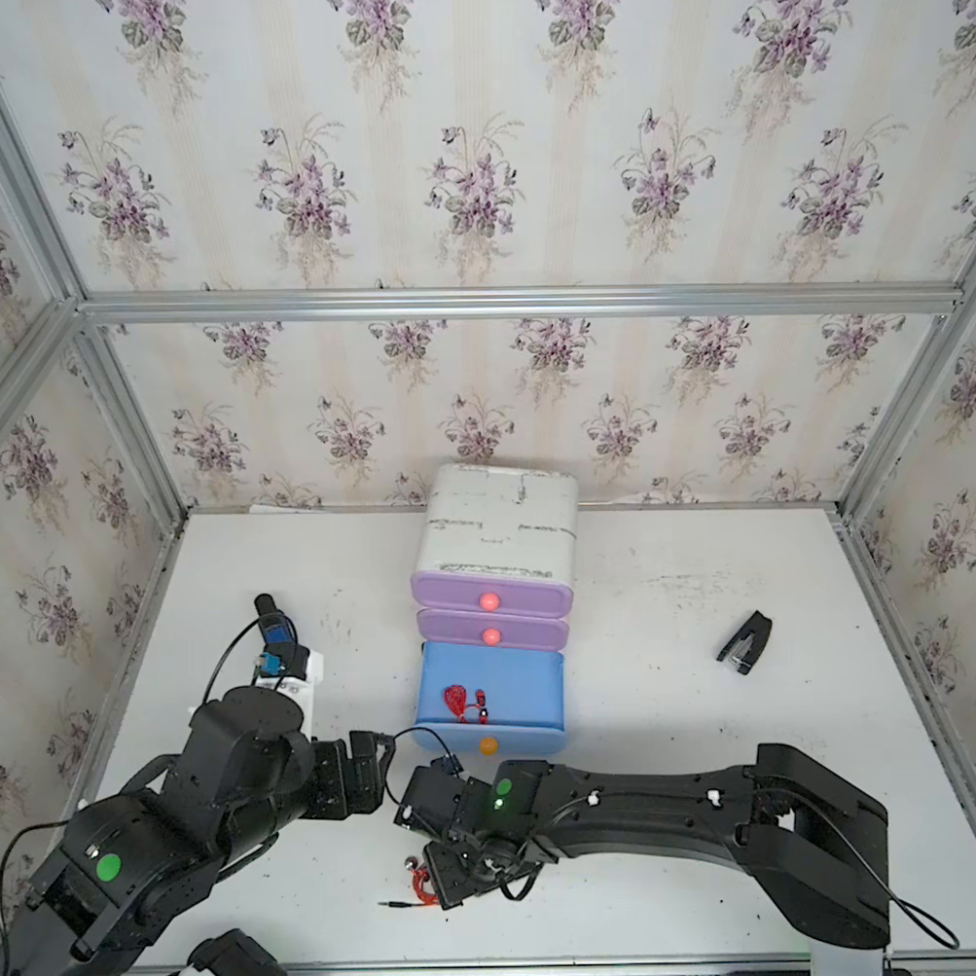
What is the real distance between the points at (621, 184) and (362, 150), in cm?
31.8
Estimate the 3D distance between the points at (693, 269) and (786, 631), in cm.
53.9
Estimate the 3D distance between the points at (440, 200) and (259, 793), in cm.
75.3
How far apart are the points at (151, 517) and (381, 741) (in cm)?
79.1
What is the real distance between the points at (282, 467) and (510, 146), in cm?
61.1
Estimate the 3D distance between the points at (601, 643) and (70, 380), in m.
0.840
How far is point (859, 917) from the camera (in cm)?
45.4
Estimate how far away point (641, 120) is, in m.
0.833
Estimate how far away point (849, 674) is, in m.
1.029
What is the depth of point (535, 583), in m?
0.846
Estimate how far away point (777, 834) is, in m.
0.455
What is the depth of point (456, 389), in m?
1.097
